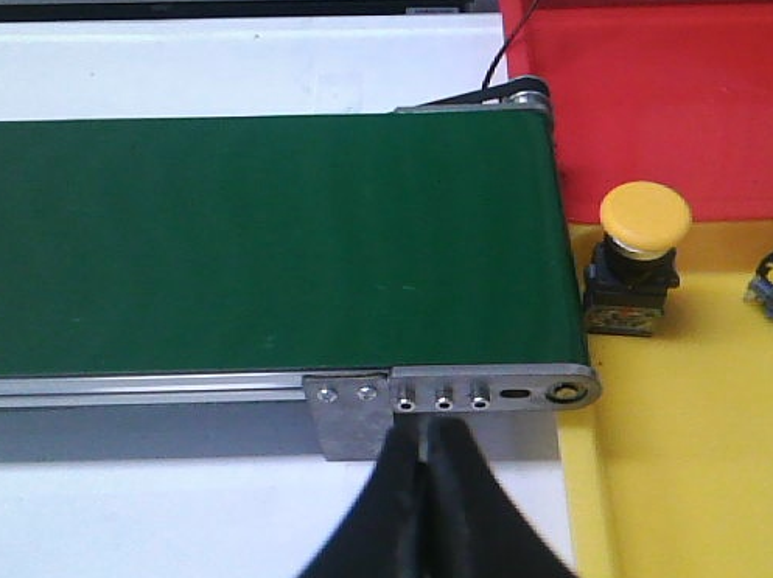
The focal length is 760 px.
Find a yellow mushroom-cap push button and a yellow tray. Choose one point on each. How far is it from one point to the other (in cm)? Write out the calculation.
Yellow mushroom-cap push button: pixel (630, 275), depth ≈ 34.3 cm
Yellow tray: pixel (744, 462), depth ≈ 33.5 cm
Offset in the image plane ≈ 9.3 cm
Depth offset = 34.3 - 33.5 = 0.8 cm
Total distance = √(offset in the image plane² + depth offset²) = √(9.3² + 0.8²) = 9.3 cm
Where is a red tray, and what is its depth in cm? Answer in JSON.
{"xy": [727, 75], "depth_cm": 50.5}
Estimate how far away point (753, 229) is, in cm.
38.4
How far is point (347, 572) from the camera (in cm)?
7.4
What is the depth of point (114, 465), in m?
0.347
